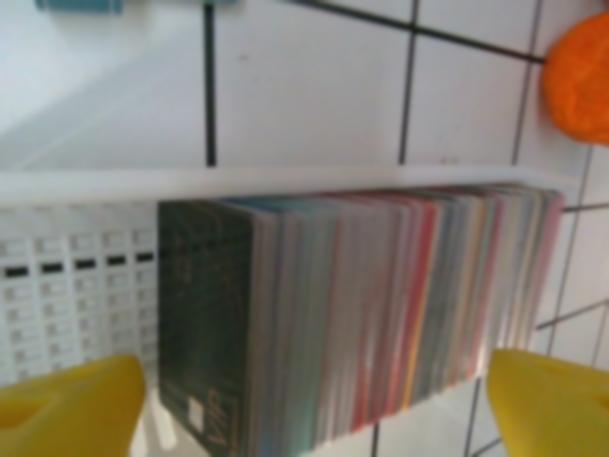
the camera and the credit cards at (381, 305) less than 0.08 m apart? no
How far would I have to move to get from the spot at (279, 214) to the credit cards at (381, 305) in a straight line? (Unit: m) 0.051 m
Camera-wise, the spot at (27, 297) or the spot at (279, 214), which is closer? the spot at (279, 214)
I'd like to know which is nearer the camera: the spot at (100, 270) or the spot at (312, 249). the spot at (312, 249)
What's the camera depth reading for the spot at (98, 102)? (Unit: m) 0.122 m
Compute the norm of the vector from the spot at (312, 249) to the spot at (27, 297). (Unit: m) 0.095 m
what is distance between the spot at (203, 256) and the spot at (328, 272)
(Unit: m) 0.038 m
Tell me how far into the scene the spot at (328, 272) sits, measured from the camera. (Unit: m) 0.113 m
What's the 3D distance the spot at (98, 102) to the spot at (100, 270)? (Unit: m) 0.056 m
